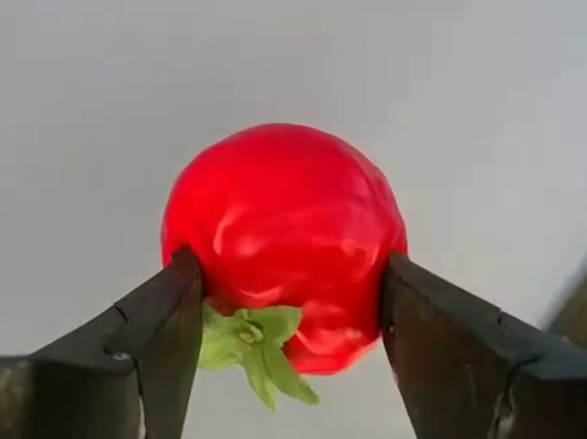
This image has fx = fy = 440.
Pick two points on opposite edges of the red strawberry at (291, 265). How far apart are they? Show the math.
Real size ~ 5.8 cm
Opposite edges: (243, 132), (331, 372)
Size in pixels = sqrt((331 - 243)**2 + (372 - 132)**2) = 256 px
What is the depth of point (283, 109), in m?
0.201
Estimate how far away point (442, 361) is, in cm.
6.7
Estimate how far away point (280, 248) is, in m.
0.090
